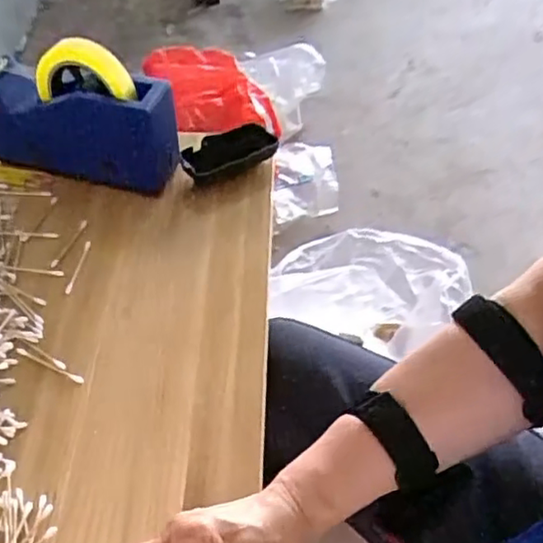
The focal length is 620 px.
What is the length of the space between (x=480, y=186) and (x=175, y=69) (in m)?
0.755

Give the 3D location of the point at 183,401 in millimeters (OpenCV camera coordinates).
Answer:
(-79, 117, 538)

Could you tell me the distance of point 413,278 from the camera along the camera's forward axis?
120.7 cm

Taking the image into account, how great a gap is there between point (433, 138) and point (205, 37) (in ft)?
2.489

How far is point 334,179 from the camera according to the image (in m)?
1.581

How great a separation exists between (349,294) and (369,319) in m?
0.068

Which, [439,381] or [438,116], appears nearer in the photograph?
[439,381]

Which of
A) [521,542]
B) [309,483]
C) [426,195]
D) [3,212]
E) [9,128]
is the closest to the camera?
[309,483]

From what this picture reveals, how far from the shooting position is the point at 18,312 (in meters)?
0.587

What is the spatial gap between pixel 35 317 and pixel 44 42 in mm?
1665

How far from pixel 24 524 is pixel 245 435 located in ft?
0.641

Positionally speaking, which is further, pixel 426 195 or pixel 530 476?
pixel 426 195

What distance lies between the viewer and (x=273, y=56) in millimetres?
1734

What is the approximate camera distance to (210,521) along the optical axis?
13.22 inches

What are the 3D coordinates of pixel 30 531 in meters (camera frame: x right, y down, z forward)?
(-0.183, 0.197, 0.429)

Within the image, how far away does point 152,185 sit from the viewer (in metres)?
0.798

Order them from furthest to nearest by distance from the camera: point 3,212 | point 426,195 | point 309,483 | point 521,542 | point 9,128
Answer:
point 426,195 → point 9,128 → point 3,212 → point 521,542 → point 309,483

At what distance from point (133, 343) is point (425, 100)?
1281 millimetres

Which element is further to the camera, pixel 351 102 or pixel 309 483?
pixel 351 102

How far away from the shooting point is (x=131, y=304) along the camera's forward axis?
0.623m

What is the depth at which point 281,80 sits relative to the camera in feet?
5.675

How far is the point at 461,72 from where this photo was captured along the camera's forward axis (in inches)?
67.16

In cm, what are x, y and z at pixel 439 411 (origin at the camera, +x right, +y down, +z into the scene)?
(10.3, 8.8, 38.7)
